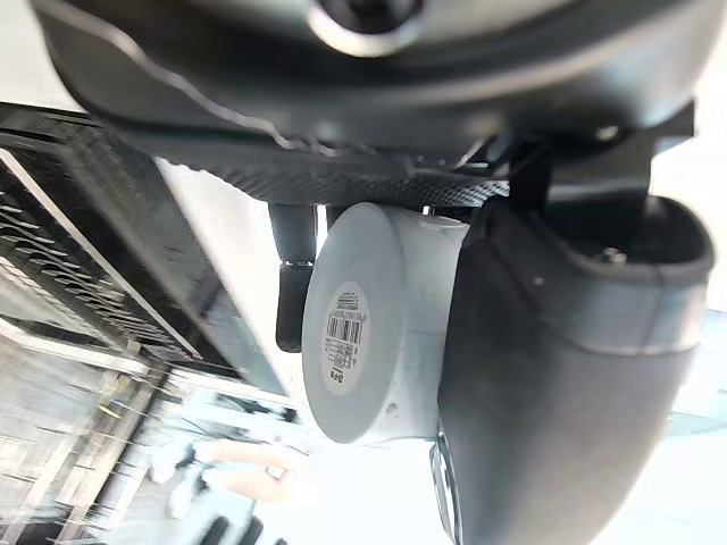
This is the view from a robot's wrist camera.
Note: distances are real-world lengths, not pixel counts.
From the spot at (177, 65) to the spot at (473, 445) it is 7.3 centimeters.
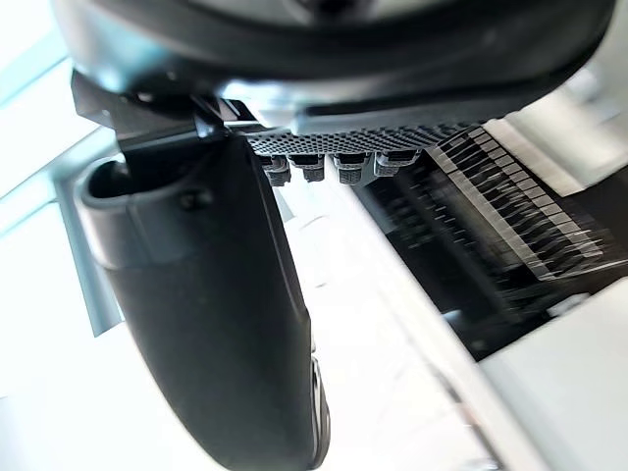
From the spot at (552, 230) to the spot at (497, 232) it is 9.6 centimeters.
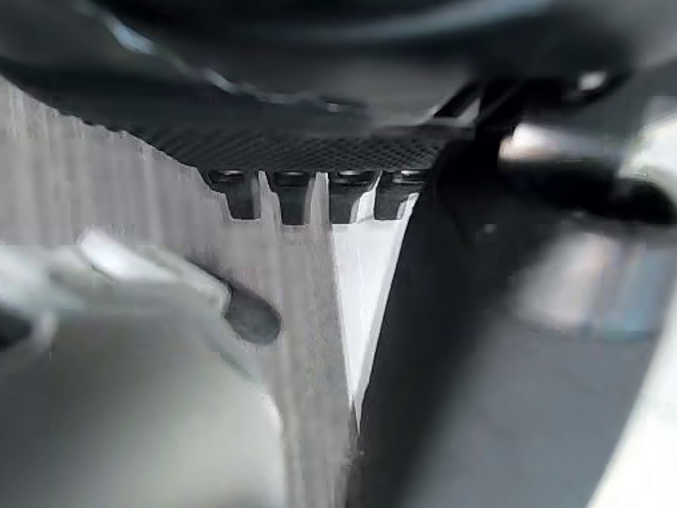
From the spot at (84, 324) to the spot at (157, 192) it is 50.1 centimeters.
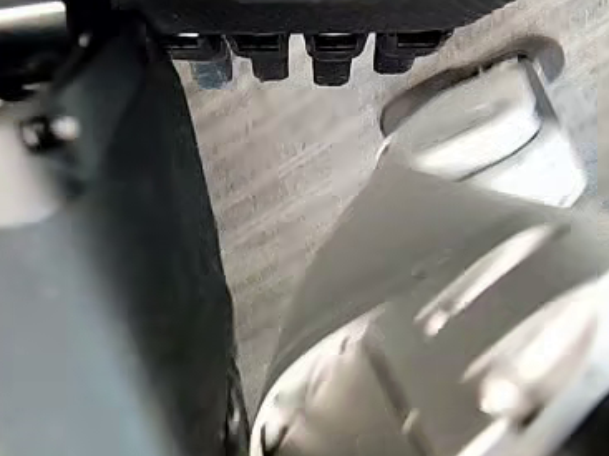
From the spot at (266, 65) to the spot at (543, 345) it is 8.4 centimeters.
